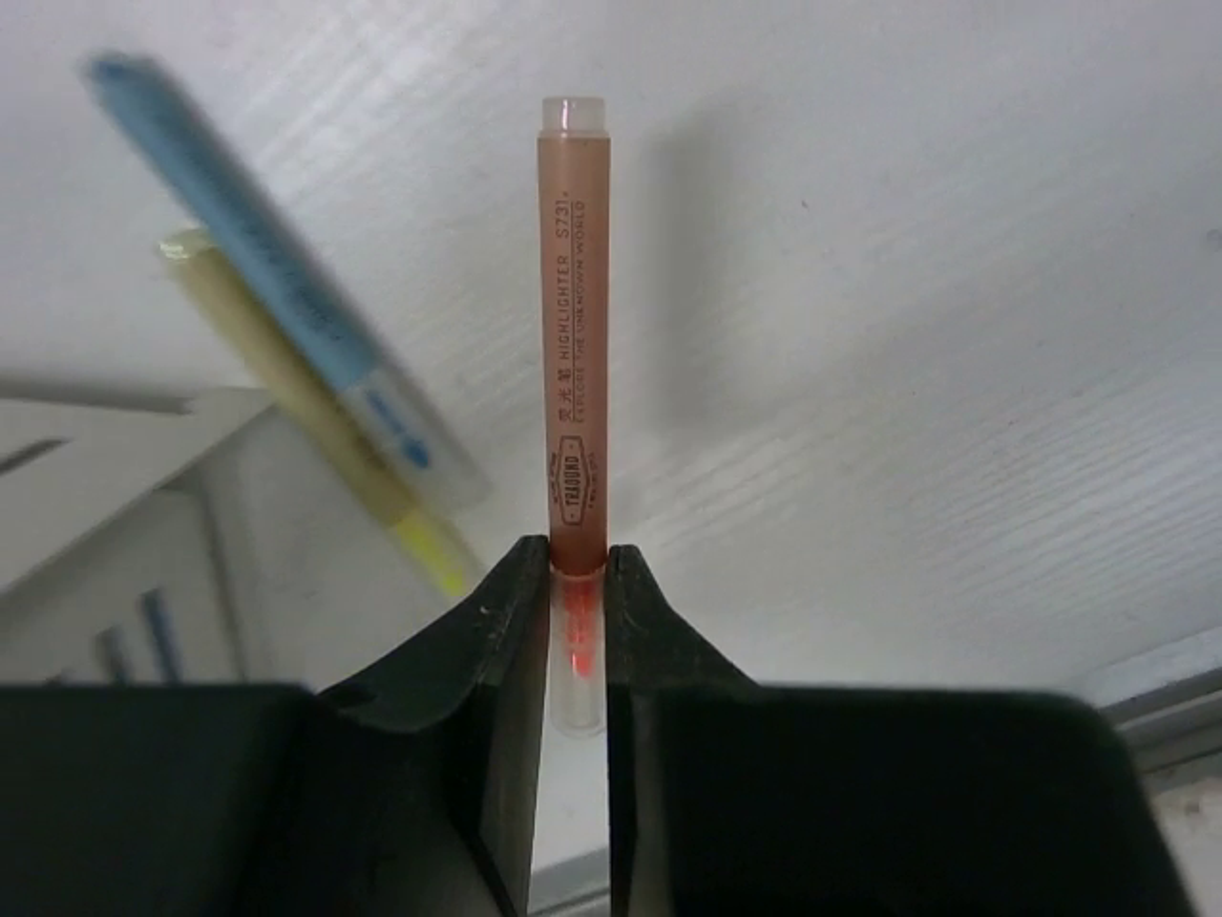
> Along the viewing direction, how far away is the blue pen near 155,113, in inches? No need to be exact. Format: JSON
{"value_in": 6}
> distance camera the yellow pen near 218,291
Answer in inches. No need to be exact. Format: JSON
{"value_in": 7}
